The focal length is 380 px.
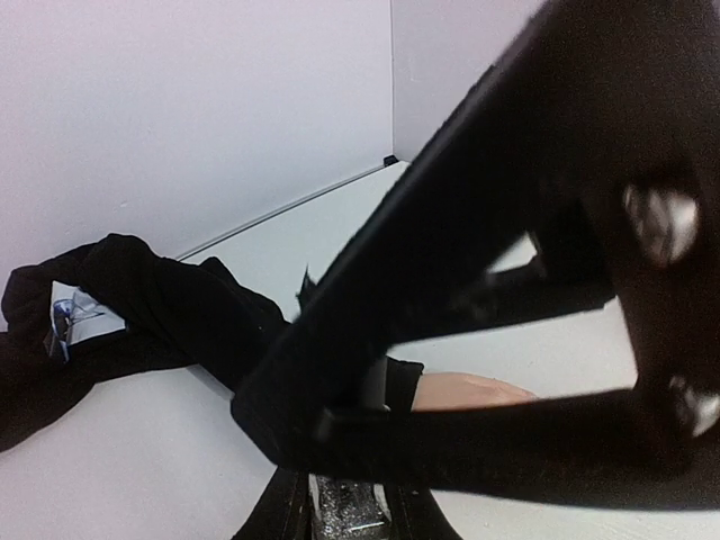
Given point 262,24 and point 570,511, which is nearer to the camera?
point 570,511

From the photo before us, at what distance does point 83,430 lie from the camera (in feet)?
0.854

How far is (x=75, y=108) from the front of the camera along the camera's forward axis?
347 millimetres

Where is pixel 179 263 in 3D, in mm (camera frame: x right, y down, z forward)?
(-164, 1, 344)

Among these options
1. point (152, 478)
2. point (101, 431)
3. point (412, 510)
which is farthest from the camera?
point (101, 431)

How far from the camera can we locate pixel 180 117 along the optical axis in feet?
1.486

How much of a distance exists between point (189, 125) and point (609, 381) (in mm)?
568

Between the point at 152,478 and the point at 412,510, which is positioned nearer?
the point at 412,510

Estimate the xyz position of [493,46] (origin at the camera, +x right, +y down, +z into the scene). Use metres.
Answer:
(0.236, -0.356, 0.533)

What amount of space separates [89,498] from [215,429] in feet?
0.407

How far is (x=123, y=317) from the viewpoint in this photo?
12.96 inches

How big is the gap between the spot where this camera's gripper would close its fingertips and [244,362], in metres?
0.198

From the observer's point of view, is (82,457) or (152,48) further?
(152,48)

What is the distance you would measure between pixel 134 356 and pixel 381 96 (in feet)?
2.061

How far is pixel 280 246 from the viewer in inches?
19.44

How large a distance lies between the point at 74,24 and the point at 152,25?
10.1 cm

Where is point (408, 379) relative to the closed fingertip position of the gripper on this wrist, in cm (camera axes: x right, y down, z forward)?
(4.2, 3.2, 17.0)

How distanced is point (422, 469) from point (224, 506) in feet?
0.784

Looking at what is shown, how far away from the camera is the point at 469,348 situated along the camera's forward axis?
32.9 centimetres

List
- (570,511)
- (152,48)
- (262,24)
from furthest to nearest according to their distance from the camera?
1. (262,24)
2. (152,48)
3. (570,511)

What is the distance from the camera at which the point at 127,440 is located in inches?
10.13

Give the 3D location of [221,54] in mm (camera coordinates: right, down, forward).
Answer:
(-178, -286, 454)

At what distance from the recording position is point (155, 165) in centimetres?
45.5

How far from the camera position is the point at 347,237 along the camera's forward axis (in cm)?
50.4

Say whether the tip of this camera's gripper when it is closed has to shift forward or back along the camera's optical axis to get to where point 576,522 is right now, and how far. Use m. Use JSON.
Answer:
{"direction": "forward", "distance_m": 0.090}

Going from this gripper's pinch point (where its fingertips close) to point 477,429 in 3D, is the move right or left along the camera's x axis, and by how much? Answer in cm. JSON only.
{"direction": "right", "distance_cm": 1.8}

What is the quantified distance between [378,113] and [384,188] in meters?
0.191
